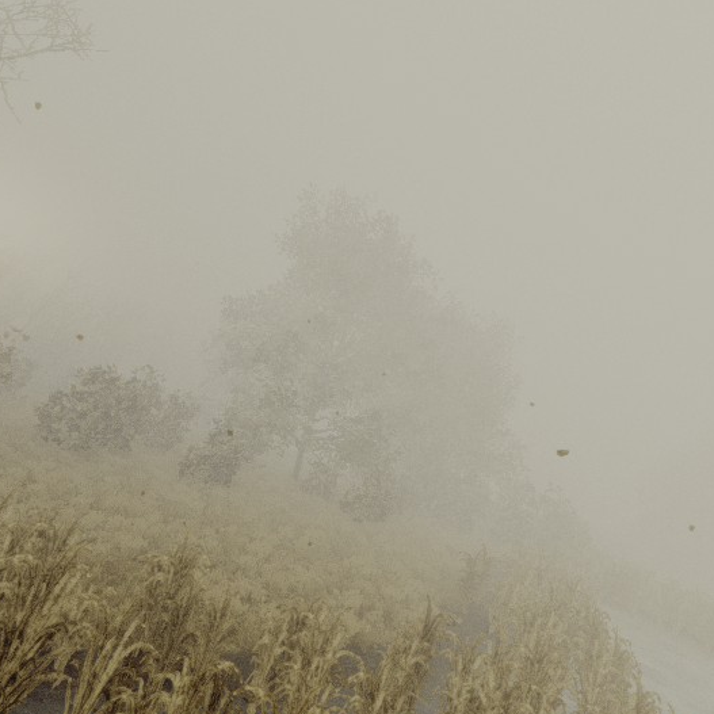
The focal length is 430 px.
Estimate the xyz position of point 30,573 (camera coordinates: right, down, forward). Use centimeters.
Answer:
(-382, 255, 533)

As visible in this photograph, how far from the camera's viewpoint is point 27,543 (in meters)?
6.59

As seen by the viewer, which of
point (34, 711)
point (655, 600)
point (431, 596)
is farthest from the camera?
point (655, 600)

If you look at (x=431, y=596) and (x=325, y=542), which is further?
(x=325, y=542)

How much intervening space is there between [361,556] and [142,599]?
7.99m

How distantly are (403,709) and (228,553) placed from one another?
227 inches

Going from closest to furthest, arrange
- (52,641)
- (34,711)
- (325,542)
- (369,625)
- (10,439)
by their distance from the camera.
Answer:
(34,711), (52,641), (369,625), (325,542), (10,439)

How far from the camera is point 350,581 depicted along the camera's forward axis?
11.9 m

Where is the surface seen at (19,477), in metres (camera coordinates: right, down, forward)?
(-8.67, 3.12, 11.63)

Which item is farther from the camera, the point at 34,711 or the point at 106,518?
the point at 106,518

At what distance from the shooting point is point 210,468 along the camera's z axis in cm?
1936

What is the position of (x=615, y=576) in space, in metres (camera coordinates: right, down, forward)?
(13.07, 11.07, 21.69)

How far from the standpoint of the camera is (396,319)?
2593 cm

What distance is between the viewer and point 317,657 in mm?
6016

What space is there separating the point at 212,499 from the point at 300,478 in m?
10.5

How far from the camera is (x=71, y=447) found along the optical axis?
56.9 feet

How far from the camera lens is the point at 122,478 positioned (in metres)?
15.8

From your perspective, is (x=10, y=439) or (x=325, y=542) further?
(x=10, y=439)

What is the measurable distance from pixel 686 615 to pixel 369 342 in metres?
21.1

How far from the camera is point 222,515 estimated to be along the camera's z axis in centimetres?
1398

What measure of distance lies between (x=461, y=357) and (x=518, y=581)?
65.2ft
